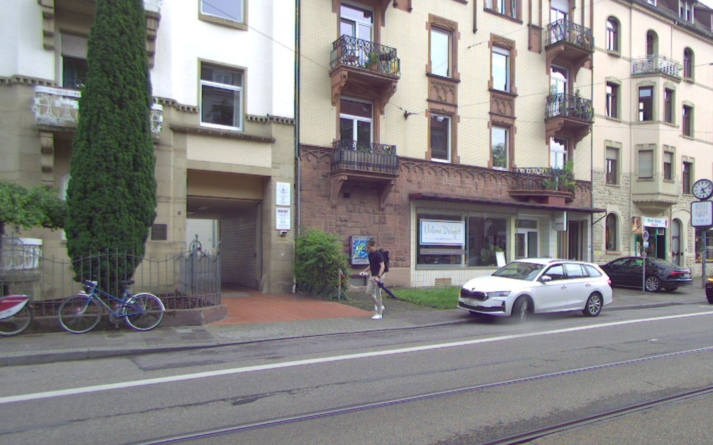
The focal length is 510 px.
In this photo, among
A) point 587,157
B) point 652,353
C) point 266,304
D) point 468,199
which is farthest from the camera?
point 587,157

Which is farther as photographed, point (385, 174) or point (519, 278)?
point (385, 174)

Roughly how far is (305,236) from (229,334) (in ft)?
25.5

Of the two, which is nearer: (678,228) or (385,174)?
(385,174)

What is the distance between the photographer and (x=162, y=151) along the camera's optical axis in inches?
626

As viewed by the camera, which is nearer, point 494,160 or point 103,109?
point 103,109

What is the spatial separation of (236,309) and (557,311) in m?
8.21

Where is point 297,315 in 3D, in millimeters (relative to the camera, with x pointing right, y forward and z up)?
(-1295, 11318, -2002)

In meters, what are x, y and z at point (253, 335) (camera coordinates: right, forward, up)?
(-1.88, 9.42, -2.00)

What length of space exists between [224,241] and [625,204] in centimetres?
2153

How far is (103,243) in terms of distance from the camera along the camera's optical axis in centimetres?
1031

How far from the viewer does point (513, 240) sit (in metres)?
26.3

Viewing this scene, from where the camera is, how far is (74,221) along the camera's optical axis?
33.7ft

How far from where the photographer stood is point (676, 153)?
30.3 m

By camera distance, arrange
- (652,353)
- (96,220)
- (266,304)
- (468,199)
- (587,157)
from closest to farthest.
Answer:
(652,353) → (96,220) → (266,304) → (468,199) → (587,157)

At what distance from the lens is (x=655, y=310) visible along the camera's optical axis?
12995 mm

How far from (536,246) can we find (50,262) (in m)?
20.3

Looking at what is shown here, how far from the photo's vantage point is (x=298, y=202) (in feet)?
60.0

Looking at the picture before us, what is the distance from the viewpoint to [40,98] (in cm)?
1374

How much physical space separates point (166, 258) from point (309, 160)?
589 centimetres

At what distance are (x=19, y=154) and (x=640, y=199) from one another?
28.3 meters

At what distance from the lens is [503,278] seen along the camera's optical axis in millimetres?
11852

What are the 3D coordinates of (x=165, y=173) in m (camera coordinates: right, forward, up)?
(-5.74, 15.91, 1.41)
